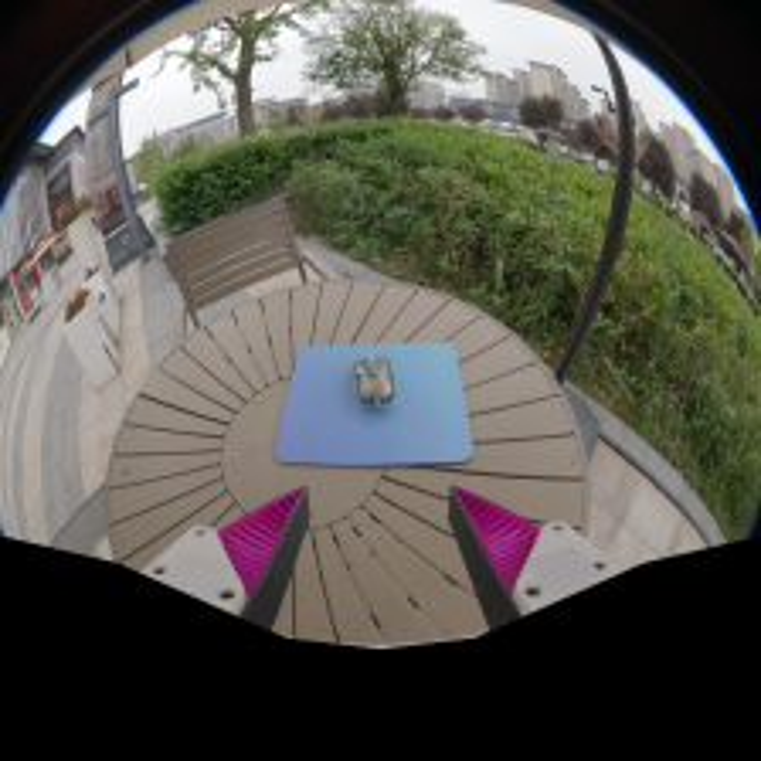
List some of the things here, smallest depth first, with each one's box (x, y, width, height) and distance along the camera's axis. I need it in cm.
blue mat: [275, 343, 197, 122], 39.8 cm
small metallic toy car: [353, 353, 41, 55], 41.7 cm
brown slatted chair: [166, 194, 147, 132], 91.9 cm

